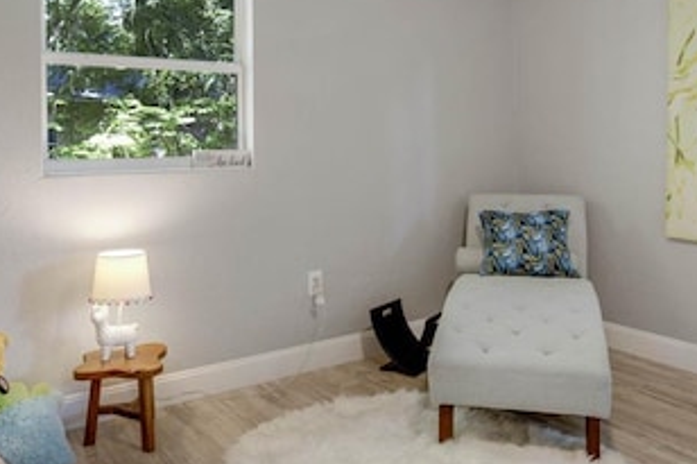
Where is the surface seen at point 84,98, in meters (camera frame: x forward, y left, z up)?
(2.96, 1.12, 0.58)

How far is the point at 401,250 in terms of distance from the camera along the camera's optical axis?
3.85 m

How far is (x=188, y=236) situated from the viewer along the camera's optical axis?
318 cm

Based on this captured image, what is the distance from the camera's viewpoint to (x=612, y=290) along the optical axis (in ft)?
12.3

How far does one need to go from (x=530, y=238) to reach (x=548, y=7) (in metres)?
1.49

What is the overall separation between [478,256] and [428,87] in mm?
1038

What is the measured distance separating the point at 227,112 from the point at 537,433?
202cm

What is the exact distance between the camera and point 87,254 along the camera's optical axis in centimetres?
295

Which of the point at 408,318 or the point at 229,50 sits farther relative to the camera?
the point at 408,318

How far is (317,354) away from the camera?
3.59m

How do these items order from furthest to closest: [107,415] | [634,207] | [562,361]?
[634,207] → [107,415] → [562,361]

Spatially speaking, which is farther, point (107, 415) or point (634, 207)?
point (634, 207)

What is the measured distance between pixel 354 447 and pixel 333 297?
1088 mm

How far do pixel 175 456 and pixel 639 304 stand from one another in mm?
2442

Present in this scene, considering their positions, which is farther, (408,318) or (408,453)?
(408,318)

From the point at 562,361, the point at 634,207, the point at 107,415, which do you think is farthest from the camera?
the point at 634,207

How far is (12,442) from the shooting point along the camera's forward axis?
2.57m

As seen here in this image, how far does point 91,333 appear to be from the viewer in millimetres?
2992

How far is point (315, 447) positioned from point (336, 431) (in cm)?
16

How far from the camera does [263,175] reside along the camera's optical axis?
3.35 m

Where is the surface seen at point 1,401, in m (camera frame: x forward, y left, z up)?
(2.65, 1.25, -0.60)

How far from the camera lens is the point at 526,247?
11.3 feet

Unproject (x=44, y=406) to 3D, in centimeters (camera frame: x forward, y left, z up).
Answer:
(265, 110, -62)
